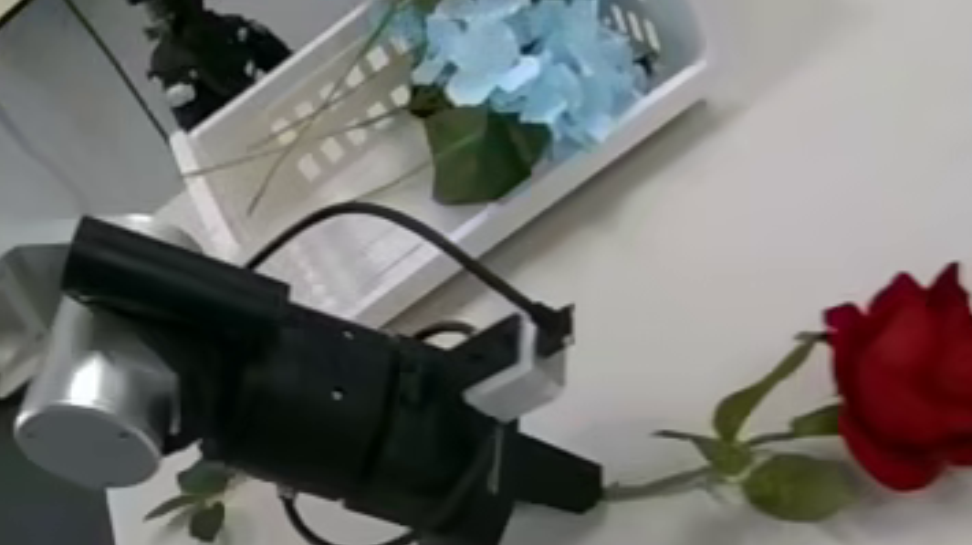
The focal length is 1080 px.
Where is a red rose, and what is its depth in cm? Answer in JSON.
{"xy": [918, 382], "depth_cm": 45.1}
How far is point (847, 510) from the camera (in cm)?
49.0
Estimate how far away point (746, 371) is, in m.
0.575
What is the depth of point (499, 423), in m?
0.503
